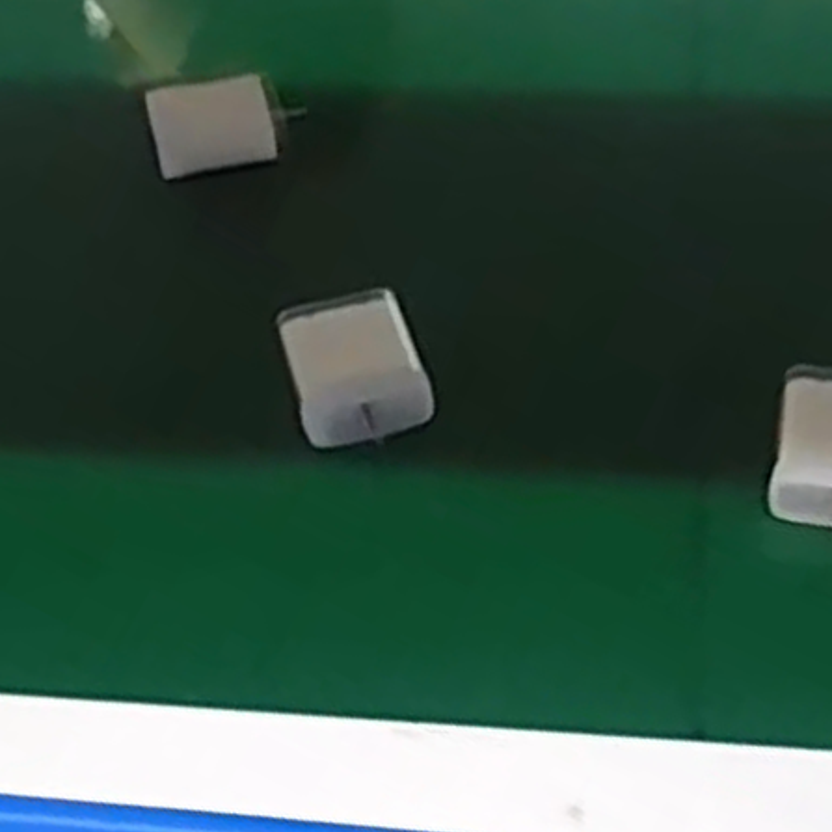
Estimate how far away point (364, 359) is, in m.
0.439
